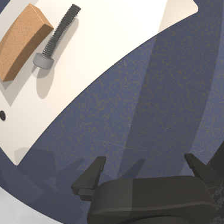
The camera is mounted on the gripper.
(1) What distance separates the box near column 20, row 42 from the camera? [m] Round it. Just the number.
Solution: 0.16
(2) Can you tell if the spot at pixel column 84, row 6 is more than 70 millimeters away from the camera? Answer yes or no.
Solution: Yes
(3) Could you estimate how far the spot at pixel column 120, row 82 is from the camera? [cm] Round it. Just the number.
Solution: 19
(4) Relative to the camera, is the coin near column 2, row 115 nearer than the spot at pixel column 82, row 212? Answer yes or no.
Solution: Yes
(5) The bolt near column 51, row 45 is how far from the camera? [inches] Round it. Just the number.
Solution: 6
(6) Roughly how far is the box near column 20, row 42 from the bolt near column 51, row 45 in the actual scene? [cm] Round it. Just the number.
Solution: 5
